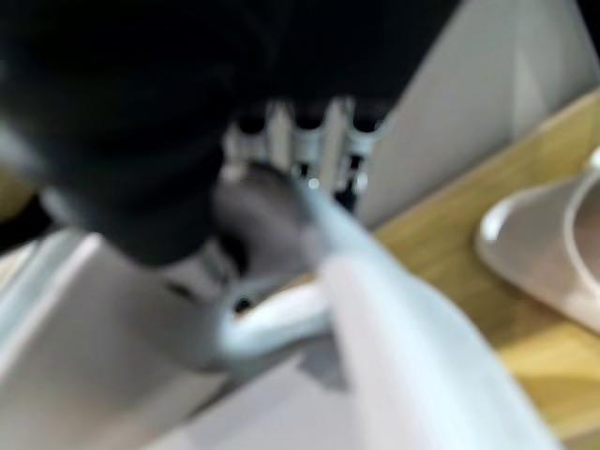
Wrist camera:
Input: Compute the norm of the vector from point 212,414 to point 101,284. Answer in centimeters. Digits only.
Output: 5.5
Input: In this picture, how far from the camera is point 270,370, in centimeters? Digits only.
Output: 10.1
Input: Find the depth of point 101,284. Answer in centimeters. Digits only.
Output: 9.5
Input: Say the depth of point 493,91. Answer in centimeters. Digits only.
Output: 36.0
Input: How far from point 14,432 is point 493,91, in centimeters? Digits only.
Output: 49.1
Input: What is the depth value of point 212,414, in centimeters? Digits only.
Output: 9.5
